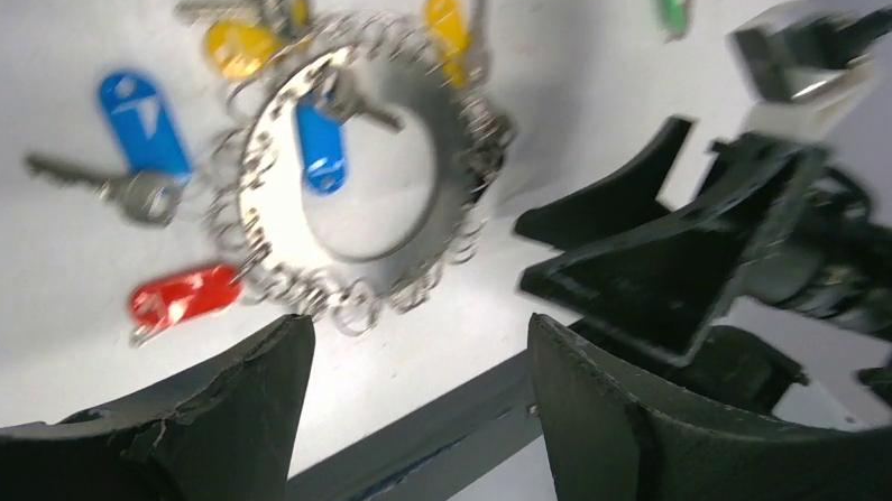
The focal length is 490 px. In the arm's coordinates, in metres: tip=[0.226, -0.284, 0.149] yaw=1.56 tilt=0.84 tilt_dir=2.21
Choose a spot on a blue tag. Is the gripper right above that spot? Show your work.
Blue tag: at (134, 104)
Going straight down, the gripper lands at: (253, 226)
Gap right in the image: about -0.040 m
Gap up in the image: about 0.059 m
Image right, in the arm's axes = (cos(yaw), sin(yaw)) = (cos(1.56), sin(1.56)) = (0.011, 1.000)
Image up, in the arm's axes = (-sin(yaw), cos(yaw)) = (-1.000, 0.011)
Move = gap right * image right + gap up * image up = -0.040 * (0.011, 1.000) + 0.059 * (-1.000, 0.011) = (-0.059, -0.039) m
Target = tip + move = (0.226, -0.284) + (-0.059, -0.039) = (0.167, -0.323) m
Distance to move = sqrt((-0.059)^2 + (-0.039)^2) = 0.071 m
Lined up (within 0.02 m)? 0.071 >= 0.02, so no
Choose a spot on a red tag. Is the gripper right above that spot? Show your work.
Red tag: at (186, 295)
Going straight down, the gripper lands at: (253, 226)
Gap right in the image: about -0.035 m
Gap up in the image: about -0.025 m
Image right, in the arm's axes = (cos(yaw), sin(yaw)) = (cos(1.56), sin(1.56)) = (0.011, 1.000)
Image up, in the arm's axes = (-sin(yaw), cos(yaw)) = (-1.000, 0.011)
Move = gap right * image right + gap up * image up = -0.035 * (0.011, 1.000) + (-0.025) * (-1.000, 0.011) = (0.025, -0.035) m
Target = tip + move = (0.226, -0.284) + (0.025, -0.035) = (0.251, -0.319) m
Distance to move = sqrt(0.025^2 + (-0.035)^2) = 0.043 m
Lined up (within 0.02 m)? 0.043 >= 0.02, so no
